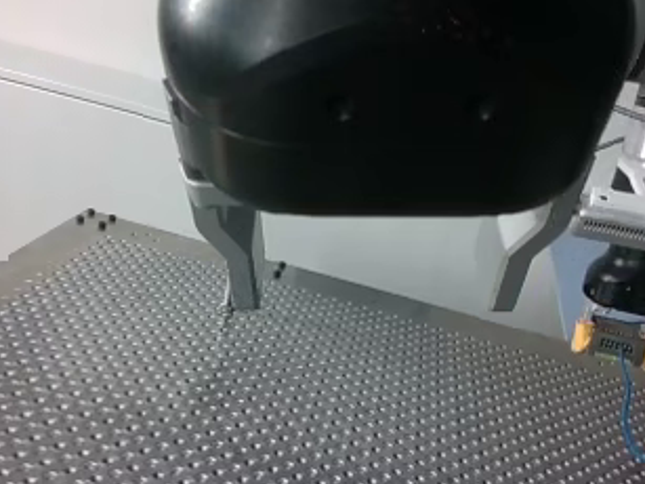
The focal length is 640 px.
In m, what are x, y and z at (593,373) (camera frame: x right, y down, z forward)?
(0.332, 0.161, 0.778)

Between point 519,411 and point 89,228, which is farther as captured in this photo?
point 89,228

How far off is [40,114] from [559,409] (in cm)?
117.1

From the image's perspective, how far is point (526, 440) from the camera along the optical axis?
619mm

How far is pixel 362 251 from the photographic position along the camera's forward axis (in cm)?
134.0

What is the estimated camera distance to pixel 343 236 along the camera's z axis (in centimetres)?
133.4

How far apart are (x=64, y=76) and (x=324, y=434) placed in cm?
110.8

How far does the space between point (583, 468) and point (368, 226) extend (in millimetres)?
771

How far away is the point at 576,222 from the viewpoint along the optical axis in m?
0.449

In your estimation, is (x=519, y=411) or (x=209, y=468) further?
(x=519, y=411)

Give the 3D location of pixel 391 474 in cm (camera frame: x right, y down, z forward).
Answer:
(5.9, 19.6, 53.4)

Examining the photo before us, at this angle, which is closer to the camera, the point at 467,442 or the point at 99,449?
the point at 99,449

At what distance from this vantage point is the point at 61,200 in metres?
1.424

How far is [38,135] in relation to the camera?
1.377 metres

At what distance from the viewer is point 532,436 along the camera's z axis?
629 mm

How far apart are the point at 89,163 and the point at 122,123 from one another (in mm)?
124

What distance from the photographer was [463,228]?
1.282m

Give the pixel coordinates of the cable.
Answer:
(625,419)
